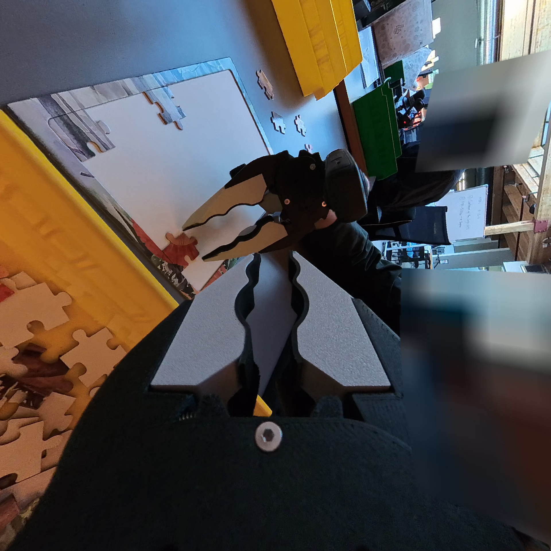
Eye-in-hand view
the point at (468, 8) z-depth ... 406.3 centimeters
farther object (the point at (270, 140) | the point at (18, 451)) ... the point at (270, 140)
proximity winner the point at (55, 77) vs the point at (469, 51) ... the point at (55, 77)
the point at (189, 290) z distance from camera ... 26.1 centimeters
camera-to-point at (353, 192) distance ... 17.1 centimeters
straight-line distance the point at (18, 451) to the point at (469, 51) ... 715.5 centimeters
